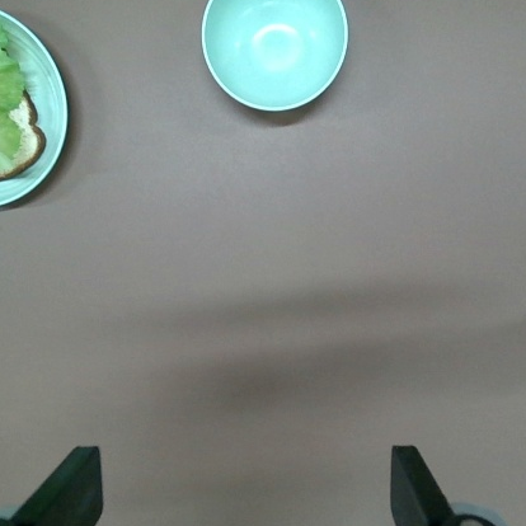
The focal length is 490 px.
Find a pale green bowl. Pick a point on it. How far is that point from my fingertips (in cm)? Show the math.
Where the fingertips would meet: at (247, 457), depth ≈ 16.4 cm
Pale green bowl: at (276, 23), depth ≈ 49.0 cm
Forward = object depth - fingertip depth = 49.0 - 16.4 = 32.6 cm
Right of the fingertips ≈ 0.8 cm
Down from the fingertips ≈ -31.0 cm
Total distance = √(forward² + right² + down²) = √(32.6² + 0.8² + (-31.0)²) = 45.0 cm
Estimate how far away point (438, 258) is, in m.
0.54
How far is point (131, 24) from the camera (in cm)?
50.0
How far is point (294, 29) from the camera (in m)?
0.49
